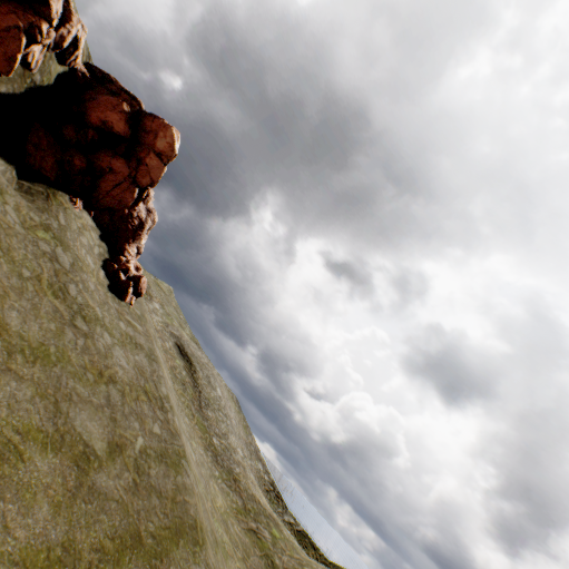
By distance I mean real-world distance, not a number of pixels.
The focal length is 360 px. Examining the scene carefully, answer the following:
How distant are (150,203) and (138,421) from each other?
1685cm

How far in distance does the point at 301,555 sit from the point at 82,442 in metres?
29.7

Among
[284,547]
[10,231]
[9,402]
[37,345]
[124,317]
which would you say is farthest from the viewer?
[284,547]

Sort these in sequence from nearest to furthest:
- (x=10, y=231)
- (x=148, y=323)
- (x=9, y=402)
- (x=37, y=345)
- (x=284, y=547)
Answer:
(x=9, y=402) → (x=37, y=345) → (x=10, y=231) → (x=148, y=323) → (x=284, y=547)

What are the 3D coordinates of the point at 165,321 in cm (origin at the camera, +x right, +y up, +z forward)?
(-1650, -478, 4922)

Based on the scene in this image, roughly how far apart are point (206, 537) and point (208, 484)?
10.7 m

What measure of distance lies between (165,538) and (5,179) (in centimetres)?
1641

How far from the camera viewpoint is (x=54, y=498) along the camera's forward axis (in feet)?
35.4

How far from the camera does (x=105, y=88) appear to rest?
23157 mm

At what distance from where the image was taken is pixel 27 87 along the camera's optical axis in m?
17.3

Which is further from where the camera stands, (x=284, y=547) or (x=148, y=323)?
(x=284, y=547)

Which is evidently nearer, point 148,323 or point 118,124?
point 118,124

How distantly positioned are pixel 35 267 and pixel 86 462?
311 inches

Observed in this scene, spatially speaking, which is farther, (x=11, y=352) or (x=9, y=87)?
(x=9, y=87)

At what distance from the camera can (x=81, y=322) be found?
1620 cm

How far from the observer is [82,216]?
2103 centimetres

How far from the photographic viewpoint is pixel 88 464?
12.7 metres

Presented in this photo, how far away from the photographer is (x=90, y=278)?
18.8 metres

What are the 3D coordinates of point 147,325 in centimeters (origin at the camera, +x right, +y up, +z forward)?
(-911, -259, 2368)

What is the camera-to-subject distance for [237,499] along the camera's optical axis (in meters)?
32.4

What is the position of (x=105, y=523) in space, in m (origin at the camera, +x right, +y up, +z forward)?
(-5.88, -7.73, 12.16)

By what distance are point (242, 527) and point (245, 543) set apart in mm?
2675

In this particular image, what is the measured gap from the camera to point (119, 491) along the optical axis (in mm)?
13486
